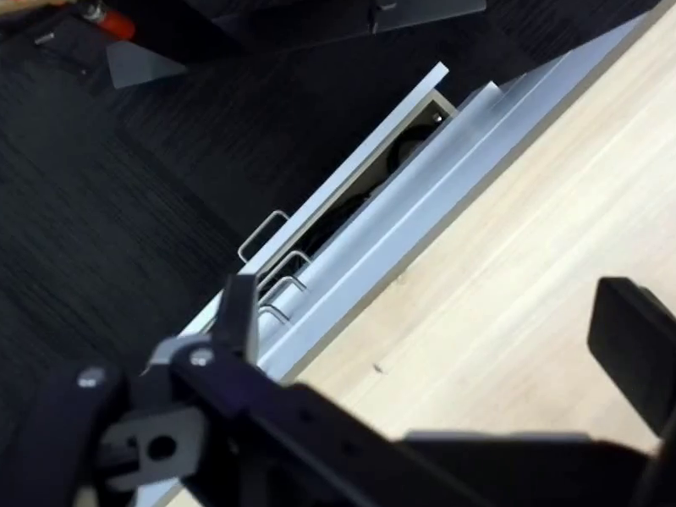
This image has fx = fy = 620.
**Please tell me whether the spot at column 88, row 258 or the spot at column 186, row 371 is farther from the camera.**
spot at column 88, row 258

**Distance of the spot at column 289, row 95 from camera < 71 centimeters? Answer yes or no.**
No.

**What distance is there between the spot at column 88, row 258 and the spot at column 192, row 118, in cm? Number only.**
35.0

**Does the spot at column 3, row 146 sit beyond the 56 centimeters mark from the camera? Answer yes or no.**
Yes.

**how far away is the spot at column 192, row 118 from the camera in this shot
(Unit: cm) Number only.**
115.7

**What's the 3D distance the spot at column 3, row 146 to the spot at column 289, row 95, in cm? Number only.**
57.2

